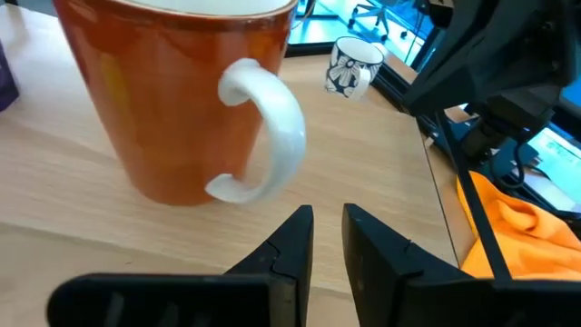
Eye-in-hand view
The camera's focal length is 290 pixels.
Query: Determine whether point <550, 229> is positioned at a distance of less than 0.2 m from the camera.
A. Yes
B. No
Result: B
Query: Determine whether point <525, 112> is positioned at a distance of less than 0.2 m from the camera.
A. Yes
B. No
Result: B
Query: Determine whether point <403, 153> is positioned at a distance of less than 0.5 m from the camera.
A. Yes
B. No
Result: A
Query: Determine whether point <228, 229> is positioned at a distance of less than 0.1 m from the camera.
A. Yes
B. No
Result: B
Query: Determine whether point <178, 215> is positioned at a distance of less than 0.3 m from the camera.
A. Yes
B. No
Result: A
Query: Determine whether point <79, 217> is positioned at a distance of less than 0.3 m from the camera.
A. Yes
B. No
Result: A
